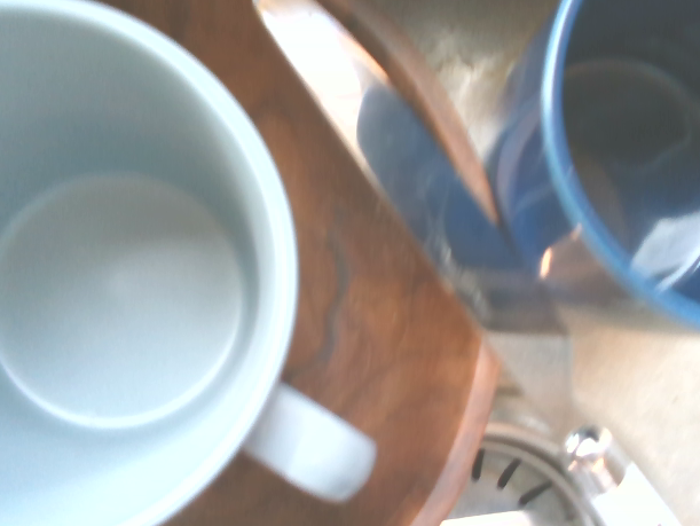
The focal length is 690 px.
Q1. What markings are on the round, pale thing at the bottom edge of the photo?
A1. It has short, dark dashes spaced along its curved edge.

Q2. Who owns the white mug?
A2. Can't tell from the photo.

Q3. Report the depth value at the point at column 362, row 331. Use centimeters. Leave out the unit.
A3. 19.9

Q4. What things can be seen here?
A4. White mug, wooden surface, blue cup, shiny metallic strip, round dial-like thing

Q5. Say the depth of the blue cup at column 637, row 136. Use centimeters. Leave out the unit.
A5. 21.9

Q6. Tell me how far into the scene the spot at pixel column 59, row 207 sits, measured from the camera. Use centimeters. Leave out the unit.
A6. 20.2

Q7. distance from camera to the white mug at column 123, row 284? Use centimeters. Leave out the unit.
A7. 20.0

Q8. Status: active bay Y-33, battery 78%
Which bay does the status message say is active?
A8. The active bay is Y-33.

